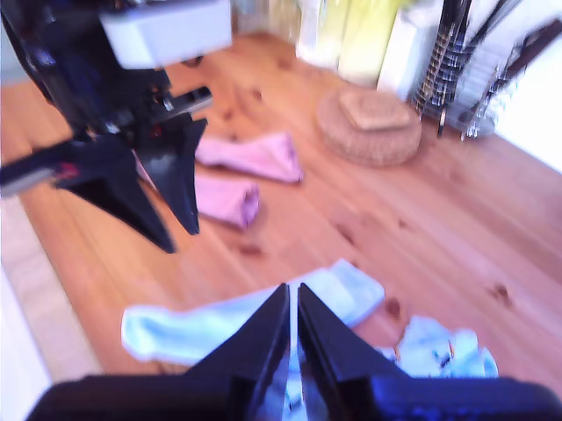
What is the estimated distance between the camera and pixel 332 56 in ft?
2.728

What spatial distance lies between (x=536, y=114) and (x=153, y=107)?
2.194ft

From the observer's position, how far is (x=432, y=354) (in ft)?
1.311

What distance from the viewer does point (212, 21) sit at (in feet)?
0.652

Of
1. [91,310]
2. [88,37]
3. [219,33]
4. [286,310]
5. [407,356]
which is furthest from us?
[91,310]

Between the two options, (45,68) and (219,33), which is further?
(45,68)

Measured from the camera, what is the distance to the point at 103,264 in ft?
1.554

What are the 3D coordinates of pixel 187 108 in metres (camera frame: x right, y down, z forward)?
(-0.073, -0.077, 0.293)

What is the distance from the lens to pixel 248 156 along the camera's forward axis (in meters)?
0.610

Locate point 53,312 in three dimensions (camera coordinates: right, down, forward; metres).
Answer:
(-0.250, 0.107, 0.427)

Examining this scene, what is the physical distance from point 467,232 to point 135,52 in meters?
0.513

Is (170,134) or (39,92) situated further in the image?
(39,92)

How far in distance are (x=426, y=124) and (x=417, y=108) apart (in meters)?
0.038

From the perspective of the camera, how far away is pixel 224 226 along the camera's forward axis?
0.531 meters

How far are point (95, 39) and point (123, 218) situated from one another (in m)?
0.110

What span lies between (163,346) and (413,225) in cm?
37.6

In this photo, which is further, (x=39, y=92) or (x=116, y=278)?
(x=39, y=92)

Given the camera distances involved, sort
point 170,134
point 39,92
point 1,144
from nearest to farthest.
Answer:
1. point 170,134
2. point 1,144
3. point 39,92

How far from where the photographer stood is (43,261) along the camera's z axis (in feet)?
1.533

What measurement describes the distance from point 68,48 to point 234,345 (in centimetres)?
21.0

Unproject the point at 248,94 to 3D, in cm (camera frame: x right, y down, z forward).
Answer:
(-7.4, -22.4, 75.1)

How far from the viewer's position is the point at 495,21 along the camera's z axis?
0.627m

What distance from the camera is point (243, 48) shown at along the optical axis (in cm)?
86.7
